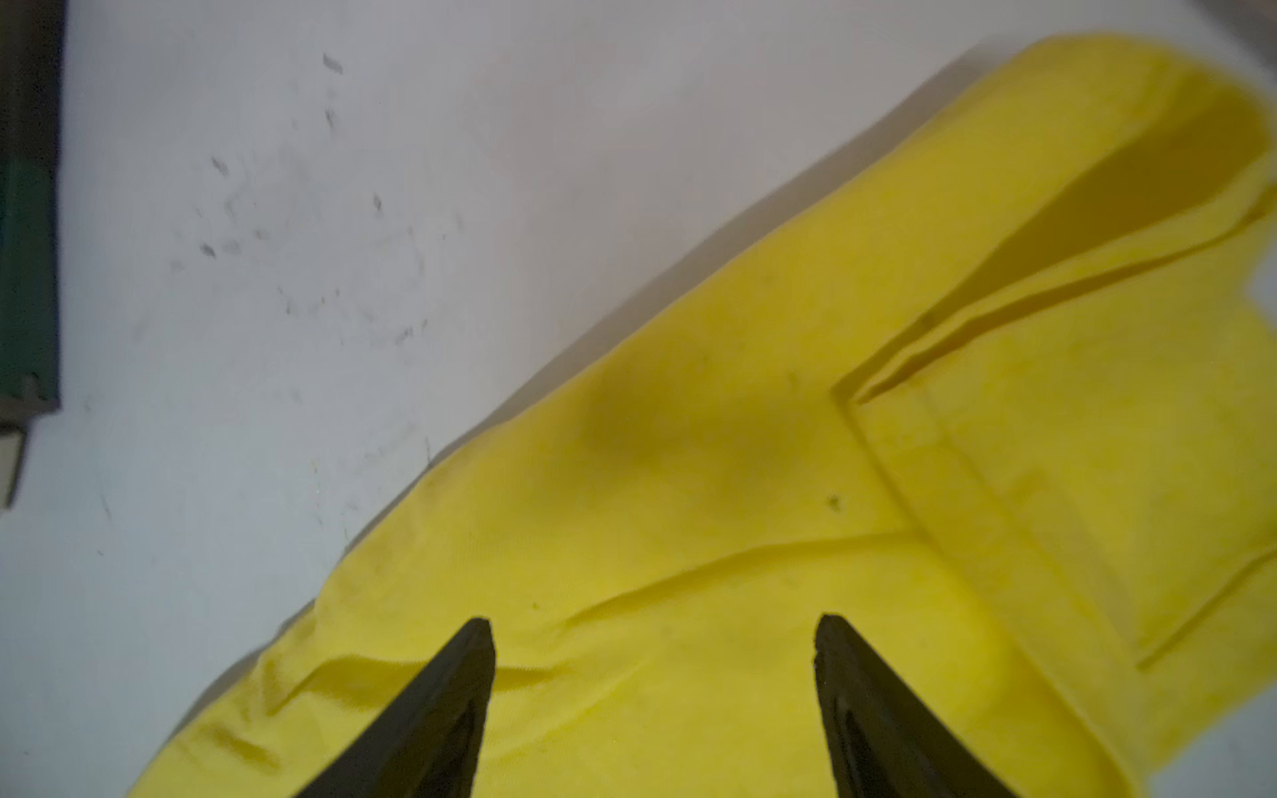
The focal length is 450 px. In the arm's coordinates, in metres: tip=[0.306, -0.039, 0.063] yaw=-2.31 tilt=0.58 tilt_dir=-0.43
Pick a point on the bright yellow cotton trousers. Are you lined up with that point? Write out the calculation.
Bright yellow cotton trousers: pixel (1071, 422)
Spot straight below the gripper: (679, 571)
Error right in the picture: about 0.109 m
Error up in the picture: about 0.047 m
Picture right, in the arm's axes = (cos(yaw), sin(yaw)) = (cos(-2.31), sin(-2.31)) = (-0.674, -0.739)
Picture up, in the arm's axes = (-sin(yaw), cos(yaw)) = (0.739, -0.674)
Move = error right * picture right + error up * picture up = 0.109 * (-0.674, -0.739) + 0.047 * (0.739, -0.674) = (-0.039, -0.112) m
New position = tip + move = (0.306, -0.039) + (-0.039, -0.112) = (0.267, -0.151) m
Distance to move = sqrt((-0.039)^2 + (-0.112)^2) = 0.119 m
Lined up (within 0.02 m)? 0.119 >= 0.02, so no
